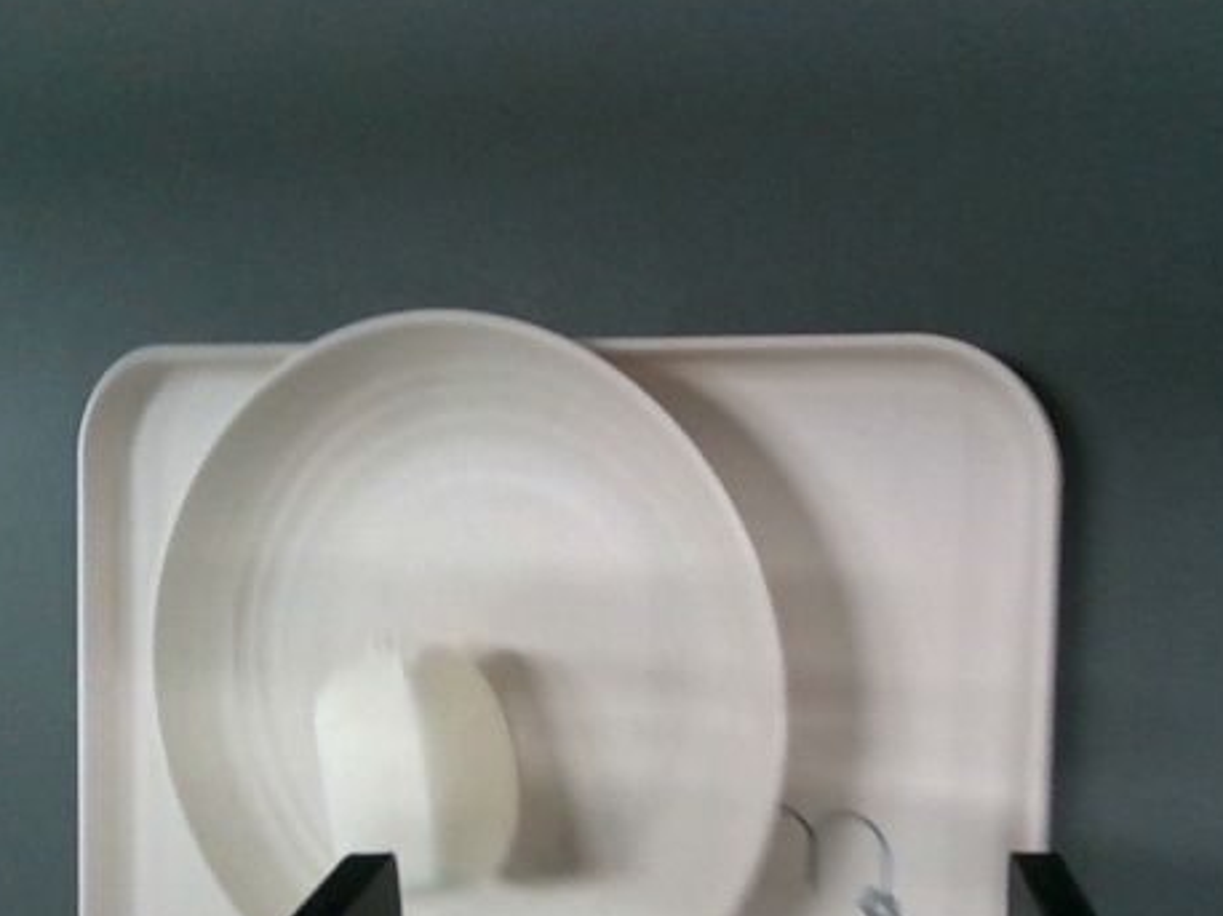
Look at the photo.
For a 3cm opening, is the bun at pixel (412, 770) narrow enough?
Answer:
No.
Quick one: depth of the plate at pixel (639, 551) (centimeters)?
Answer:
Close to 29cm.
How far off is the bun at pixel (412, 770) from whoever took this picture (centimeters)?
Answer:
Roughly 30cm from the viewpoint.
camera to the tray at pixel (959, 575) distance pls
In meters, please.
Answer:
The tray at pixel (959, 575) sits about 0.26m away.
